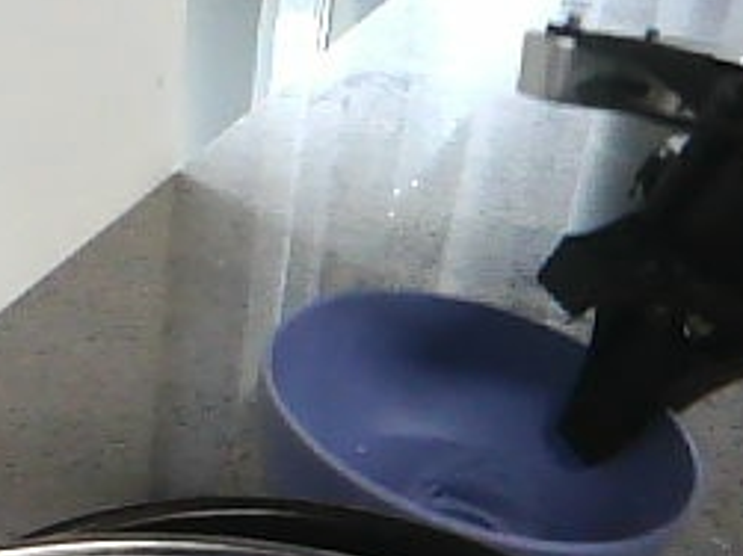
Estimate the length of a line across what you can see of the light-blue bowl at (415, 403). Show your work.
Physical span ≈ 15.1 cm
Edges: (266, 360), (690, 500)
Span in pixels = √((690 − 266)² + (500 − 360)²) = 447 px
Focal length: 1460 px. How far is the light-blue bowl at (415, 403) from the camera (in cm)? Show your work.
Distance = focal length × physical span ÷ span in pixels = 1460 × 15.1 ÷ 447 = 49.3 cm
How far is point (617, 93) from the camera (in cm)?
53.2
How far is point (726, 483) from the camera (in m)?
0.624
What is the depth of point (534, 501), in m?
0.531
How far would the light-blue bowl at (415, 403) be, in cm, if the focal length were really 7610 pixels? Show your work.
Distance = focal length × physical span ÷ span in pixels = 7610 × 15.1 ÷ 447 = 257.1 cm
